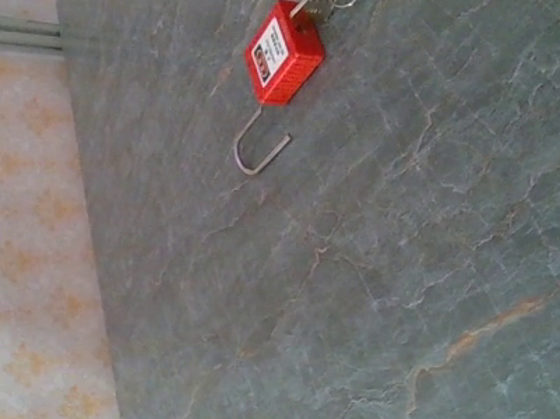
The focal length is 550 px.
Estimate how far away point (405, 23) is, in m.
0.256
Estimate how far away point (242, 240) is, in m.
0.404
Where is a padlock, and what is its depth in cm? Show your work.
Pixel: (285, 53)
Edge pixels: (254, 87), (310, 19)
Span in pixels = √((310 - 254)² + (87 - 19)²) = 88 px
Physical span ≈ 4.9 cm
Depth = focal length × physical span / span in pixels = 550 × 4.9 / 88 = 30.6 cm
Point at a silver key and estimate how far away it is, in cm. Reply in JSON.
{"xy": [319, 3], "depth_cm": 29.0}
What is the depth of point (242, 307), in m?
0.414
